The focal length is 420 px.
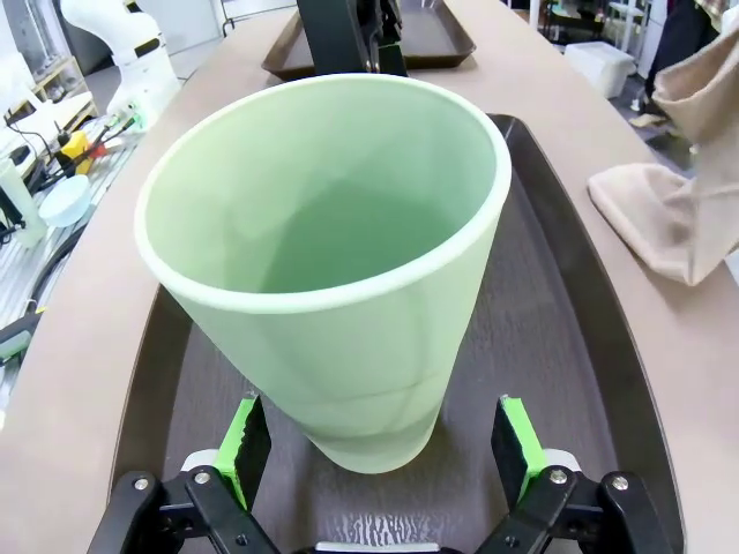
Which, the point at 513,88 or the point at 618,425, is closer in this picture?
the point at 618,425

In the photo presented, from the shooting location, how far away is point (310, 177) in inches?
5.07

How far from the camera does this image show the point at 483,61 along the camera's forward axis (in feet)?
1.619

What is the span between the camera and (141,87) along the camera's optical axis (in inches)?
27.69

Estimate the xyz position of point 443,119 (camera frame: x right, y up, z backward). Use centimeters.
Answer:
(1.8, 4.5, -10.4)

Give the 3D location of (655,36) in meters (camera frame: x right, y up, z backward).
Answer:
(1.911, 1.710, -2.016)

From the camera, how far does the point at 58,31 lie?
10.445 feet

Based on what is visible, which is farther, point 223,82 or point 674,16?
point 674,16

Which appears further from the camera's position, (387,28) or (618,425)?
(387,28)

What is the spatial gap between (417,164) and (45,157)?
0.930 meters

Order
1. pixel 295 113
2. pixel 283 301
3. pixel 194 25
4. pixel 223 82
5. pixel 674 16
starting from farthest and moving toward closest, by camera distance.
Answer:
pixel 194 25
pixel 674 16
pixel 223 82
pixel 295 113
pixel 283 301

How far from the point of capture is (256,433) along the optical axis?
12.4cm

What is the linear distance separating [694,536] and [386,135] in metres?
0.247

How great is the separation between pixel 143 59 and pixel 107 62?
487.8 cm

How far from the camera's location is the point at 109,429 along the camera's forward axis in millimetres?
224

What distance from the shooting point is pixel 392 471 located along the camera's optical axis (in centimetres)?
19.7

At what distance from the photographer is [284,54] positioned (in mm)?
553

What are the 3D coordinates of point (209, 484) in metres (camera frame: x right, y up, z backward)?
(-0.039, -0.047, -0.087)

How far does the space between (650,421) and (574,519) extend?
0.437 feet

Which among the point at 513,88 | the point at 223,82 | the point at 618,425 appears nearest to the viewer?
the point at 618,425

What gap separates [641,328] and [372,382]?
0.220m

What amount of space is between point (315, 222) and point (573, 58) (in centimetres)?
261.6

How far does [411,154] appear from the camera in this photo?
0.118 m
